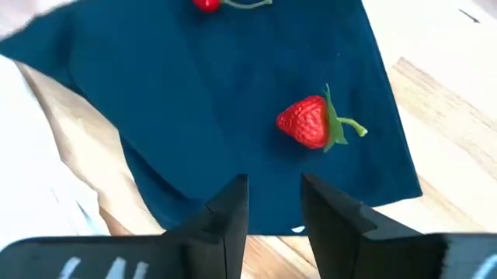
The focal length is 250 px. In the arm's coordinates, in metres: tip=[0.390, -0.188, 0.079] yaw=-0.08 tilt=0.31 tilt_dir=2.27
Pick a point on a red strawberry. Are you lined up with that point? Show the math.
Red strawberry: pixel (311, 122)
Spot straight below the gripper: (290, 152)
Error right in the picture ≈ 0.013 m
Error up in the picture ≈ 0.023 m
Picture right, in the arm's axes = (cos(yaw), sin(yaw)) = (cos(-0.08), sin(-0.08)) = (0.997, -0.080)
Picture up, in the arm's axes = (-sin(yaw), cos(yaw)) = (0.080, 0.997)
Move = error right * picture right + error up * picture up = 0.013 * (0.997, -0.080) + 0.023 * (0.080, 0.997) = (0.015, 0.022) m
New position = tip + move = (0.390, -0.188) + (0.015, 0.022) = (0.405, -0.166) m
Length of the move = sqrt(0.015^2 + 0.022^2) = 0.027 m
Lined up (within 0.02 m)? 0.027 >= 0.02, so no
